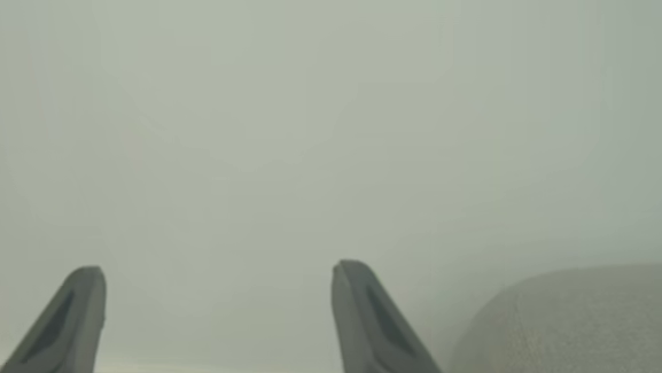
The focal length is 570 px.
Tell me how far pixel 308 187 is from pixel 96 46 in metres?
0.26

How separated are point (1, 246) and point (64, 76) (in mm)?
257

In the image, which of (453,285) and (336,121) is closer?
(336,121)

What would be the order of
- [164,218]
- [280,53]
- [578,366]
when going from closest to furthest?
[578,366], [280,53], [164,218]

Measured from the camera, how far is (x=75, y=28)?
543 mm

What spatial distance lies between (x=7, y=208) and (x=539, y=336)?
1.913ft

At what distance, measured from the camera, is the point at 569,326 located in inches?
16.42

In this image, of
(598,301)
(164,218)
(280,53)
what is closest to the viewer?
(598,301)

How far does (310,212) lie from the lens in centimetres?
63.2

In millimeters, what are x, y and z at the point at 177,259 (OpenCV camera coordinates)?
(-186, 87, 661)

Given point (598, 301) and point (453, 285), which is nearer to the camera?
point (598, 301)

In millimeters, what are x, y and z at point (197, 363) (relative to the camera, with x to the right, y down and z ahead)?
(-179, 238, 734)

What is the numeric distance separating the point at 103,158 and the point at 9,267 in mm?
226

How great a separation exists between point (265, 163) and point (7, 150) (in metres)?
0.30

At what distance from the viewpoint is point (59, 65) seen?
1.834 feet

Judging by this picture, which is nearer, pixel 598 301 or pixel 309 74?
pixel 598 301

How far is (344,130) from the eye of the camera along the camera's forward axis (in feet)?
1.93

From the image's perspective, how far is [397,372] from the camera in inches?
3.23

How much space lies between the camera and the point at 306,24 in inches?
21.46

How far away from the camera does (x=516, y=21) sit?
0.55 meters

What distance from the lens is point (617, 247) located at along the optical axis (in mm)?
643

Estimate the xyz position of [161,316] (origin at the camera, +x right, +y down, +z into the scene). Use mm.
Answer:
(-220, 168, 701)

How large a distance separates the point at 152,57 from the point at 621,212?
1.621ft
